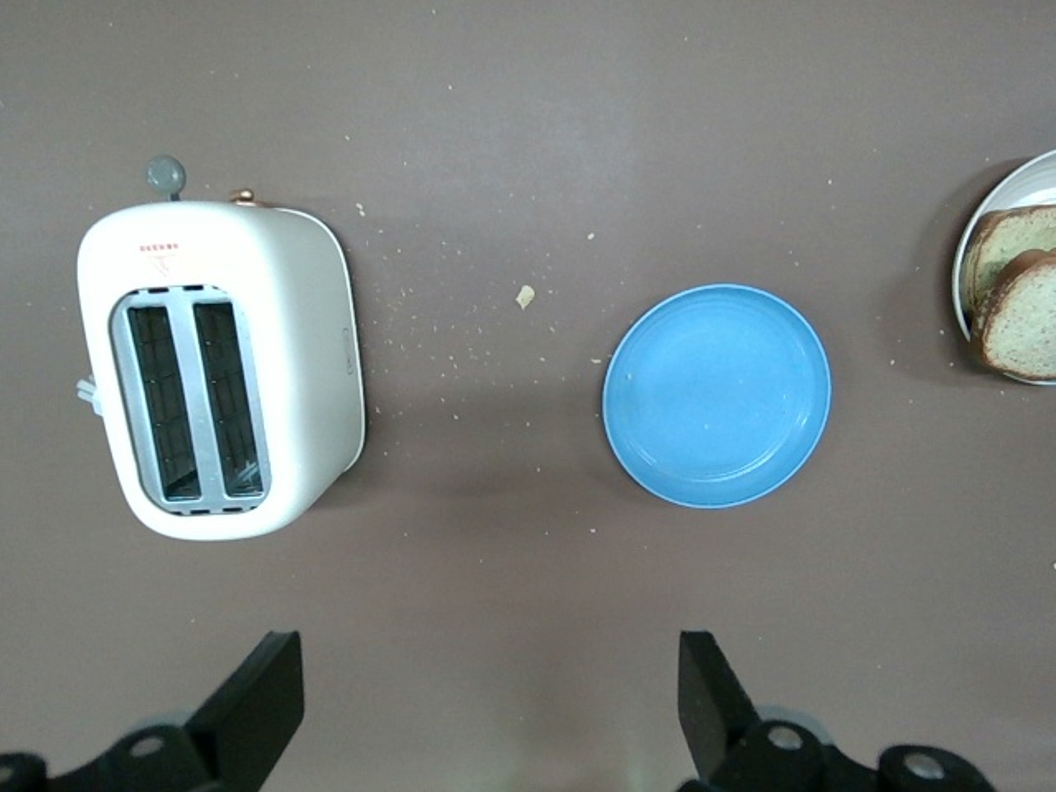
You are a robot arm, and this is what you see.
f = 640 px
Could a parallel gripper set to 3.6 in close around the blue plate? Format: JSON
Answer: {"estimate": false}
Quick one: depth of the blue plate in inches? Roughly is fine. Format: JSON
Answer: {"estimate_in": 22}
